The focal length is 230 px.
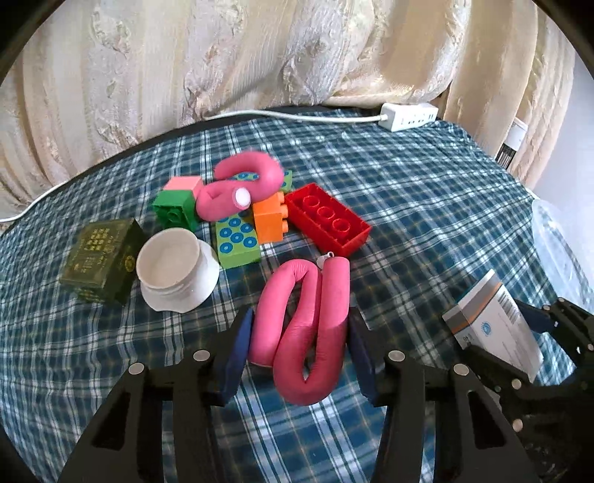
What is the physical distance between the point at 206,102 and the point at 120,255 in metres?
0.295

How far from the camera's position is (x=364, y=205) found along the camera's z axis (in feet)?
0.667

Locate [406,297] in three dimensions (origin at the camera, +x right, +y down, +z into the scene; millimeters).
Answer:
(77, 32, 148)

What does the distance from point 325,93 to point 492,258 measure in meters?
0.336

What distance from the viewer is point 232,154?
25.0 centimetres

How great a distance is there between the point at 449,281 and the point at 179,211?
0.224 metres

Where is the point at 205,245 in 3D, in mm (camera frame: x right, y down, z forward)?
(-69, -5, 162)

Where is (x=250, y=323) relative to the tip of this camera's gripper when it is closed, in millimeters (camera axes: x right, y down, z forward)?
(-24, 1, -20)

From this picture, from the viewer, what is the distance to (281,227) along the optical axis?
16.4 centimetres

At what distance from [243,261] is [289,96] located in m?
0.308

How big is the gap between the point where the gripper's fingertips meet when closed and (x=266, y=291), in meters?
0.024

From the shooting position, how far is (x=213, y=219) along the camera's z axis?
0.498 feet

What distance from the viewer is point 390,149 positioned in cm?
27.8

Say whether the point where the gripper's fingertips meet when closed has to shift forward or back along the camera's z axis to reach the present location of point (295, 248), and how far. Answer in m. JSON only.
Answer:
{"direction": "forward", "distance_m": 0.041}

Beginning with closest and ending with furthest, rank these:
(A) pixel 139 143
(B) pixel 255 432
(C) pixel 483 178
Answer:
(B) pixel 255 432 → (C) pixel 483 178 → (A) pixel 139 143

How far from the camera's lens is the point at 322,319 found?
10.5cm

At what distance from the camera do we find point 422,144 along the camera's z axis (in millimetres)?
307

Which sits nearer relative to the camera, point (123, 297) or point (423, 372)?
point (423, 372)

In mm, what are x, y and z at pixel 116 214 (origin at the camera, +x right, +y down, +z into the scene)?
(-201, -42, 193)

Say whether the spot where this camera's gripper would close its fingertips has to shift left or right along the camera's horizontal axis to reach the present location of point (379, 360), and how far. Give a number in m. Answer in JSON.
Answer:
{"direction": "right", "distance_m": 0.030}

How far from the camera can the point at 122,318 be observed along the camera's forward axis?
12.7cm

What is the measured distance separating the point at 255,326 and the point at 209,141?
0.278 m

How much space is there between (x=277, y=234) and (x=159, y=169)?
197 millimetres

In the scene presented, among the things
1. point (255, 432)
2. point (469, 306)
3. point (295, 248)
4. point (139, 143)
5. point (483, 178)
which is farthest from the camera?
point (139, 143)

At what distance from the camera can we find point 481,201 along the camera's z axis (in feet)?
0.735

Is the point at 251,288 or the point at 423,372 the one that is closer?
the point at 423,372

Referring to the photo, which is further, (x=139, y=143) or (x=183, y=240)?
(x=139, y=143)
